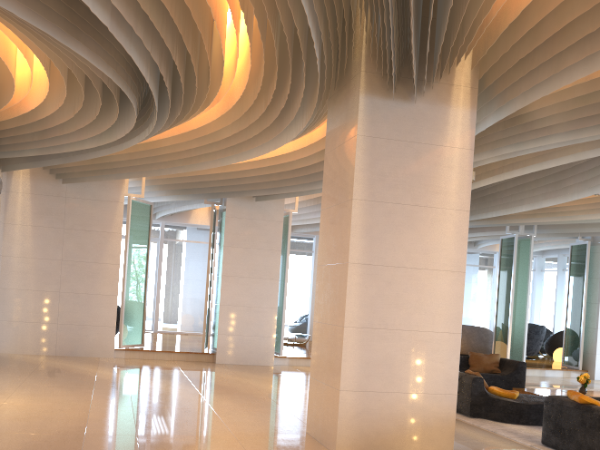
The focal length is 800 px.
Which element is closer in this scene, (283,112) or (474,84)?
(474,84)

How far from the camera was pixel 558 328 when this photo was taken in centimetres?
2557

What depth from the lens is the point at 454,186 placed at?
815 centimetres

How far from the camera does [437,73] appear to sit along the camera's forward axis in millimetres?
8186

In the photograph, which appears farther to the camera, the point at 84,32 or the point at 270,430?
the point at 270,430

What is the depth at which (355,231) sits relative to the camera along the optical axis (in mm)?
7876

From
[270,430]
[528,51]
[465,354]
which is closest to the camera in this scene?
[528,51]

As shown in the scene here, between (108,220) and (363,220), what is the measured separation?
10.2 meters

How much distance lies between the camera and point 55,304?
16651mm

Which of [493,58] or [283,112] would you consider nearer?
[493,58]

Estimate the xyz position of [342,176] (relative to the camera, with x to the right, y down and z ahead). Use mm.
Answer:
(440, -492, 8326)

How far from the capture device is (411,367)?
25.9 feet

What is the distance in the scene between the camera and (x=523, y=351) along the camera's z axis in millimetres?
18941

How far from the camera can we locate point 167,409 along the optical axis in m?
10.00

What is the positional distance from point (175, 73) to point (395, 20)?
5.16 metres

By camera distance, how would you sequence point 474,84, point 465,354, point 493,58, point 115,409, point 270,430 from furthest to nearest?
point 465,354
point 115,409
point 270,430
point 474,84
point 493,58

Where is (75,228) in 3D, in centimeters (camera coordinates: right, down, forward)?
(-458, 9, 1686)

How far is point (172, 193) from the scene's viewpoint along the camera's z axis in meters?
18.2

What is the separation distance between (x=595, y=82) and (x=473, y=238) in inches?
591

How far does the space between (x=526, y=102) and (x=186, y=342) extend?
14149 millimetres

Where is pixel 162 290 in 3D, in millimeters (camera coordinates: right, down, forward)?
(-4118, 1994, 24434)

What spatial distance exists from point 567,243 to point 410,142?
16215mm

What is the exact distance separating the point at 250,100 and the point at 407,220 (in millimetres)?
3196
